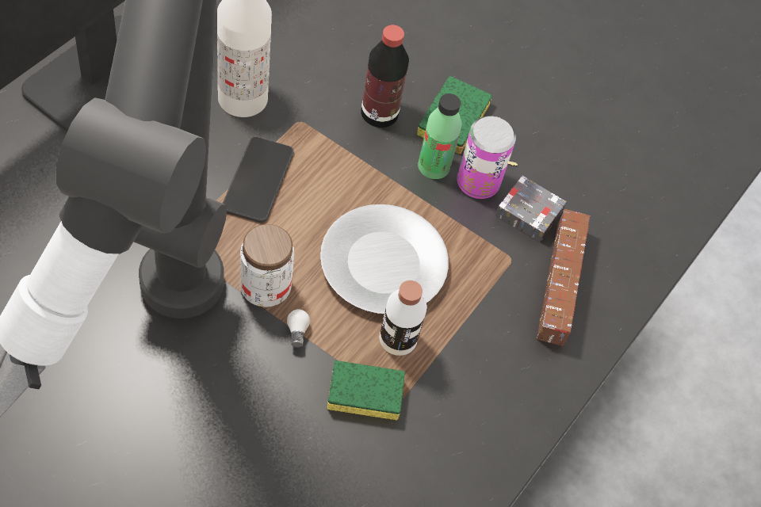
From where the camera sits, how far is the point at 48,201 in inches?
66.19

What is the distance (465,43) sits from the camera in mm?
1927

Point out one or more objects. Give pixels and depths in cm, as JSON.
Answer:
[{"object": "box", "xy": [564, 278], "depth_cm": 165.7}]

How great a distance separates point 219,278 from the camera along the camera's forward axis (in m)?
1.605

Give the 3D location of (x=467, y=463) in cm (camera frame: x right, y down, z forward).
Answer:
(11.3, 27.2, 154.1)

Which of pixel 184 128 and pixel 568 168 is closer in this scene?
pixel 184 128

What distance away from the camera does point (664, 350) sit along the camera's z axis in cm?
246.9

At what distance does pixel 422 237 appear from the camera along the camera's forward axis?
5.593 ft

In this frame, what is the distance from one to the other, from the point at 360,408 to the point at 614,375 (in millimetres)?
1019

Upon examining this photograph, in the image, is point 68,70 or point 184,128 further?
point 68,70

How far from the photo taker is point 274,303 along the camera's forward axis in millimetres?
1621

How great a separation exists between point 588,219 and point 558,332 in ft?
0.629

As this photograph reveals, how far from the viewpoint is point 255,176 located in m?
1.733

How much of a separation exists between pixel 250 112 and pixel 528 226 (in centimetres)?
45.1

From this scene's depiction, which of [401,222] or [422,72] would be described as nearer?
[401,222]

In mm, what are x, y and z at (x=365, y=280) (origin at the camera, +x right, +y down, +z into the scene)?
(-21, 37, 1665)

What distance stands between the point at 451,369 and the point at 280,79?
54.9 centimetres

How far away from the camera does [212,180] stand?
173.1cm
